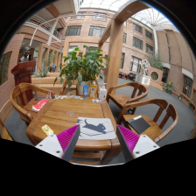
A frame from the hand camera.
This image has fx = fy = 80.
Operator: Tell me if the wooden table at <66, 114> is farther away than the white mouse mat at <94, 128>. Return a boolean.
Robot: true
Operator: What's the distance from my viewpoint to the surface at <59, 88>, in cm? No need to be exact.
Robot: It's roughly 182cm from the lens.
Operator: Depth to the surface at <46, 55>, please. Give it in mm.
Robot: 4514mm or so.
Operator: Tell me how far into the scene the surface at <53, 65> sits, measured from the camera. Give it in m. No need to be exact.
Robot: That's 5.21m.
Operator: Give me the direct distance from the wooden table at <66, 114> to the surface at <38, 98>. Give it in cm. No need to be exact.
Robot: Looks like 201cm.
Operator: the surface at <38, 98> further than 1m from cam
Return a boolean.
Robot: true
